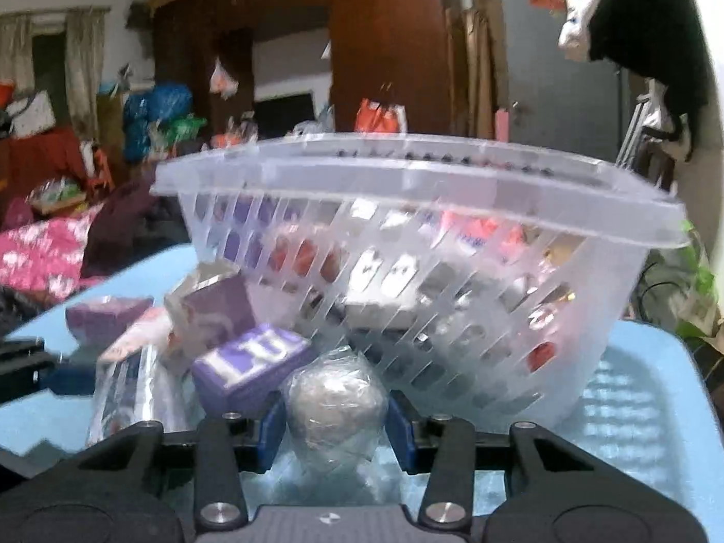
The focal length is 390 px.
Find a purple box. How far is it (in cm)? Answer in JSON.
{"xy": [248, 372], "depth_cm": 17.6}
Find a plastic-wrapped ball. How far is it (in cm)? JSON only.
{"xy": [335, 403], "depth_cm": 12.4}
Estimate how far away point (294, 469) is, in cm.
16.8
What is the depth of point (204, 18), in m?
2.381
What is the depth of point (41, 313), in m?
0.739
